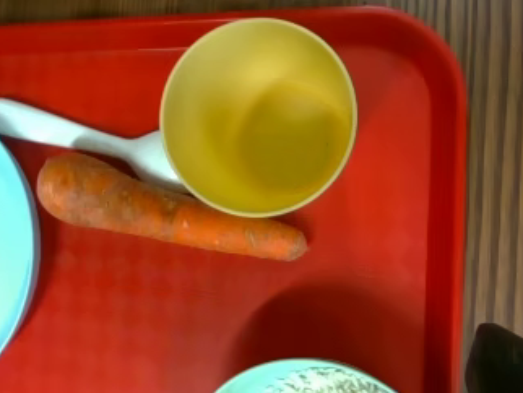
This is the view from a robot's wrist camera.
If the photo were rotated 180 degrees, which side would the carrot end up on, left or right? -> right
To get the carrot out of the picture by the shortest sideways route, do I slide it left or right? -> left
